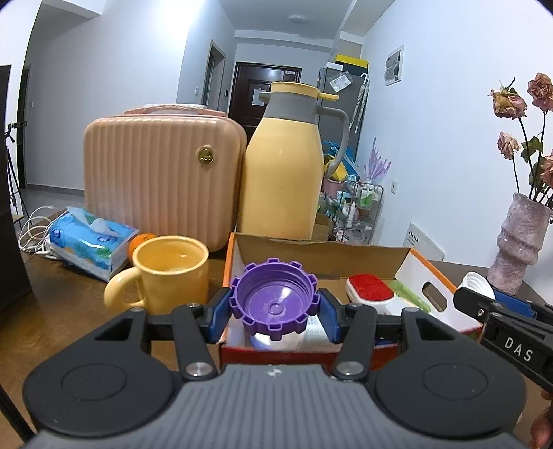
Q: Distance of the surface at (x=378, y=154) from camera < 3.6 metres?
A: yep
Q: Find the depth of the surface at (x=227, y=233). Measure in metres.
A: 0.44 metres
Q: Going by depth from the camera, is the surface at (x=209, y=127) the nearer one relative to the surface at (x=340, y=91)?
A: yep
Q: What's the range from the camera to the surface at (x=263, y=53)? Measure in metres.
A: 3.80 metres
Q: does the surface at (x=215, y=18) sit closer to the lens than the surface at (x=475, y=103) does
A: nope
